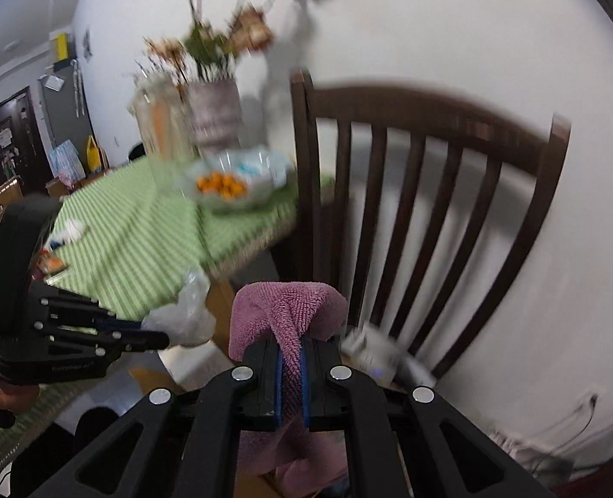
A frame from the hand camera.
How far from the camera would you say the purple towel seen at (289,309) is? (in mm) approximately 111 mm
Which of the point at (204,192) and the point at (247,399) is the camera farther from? the point at (204,192)
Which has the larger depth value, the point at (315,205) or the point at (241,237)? the point at (315,205)
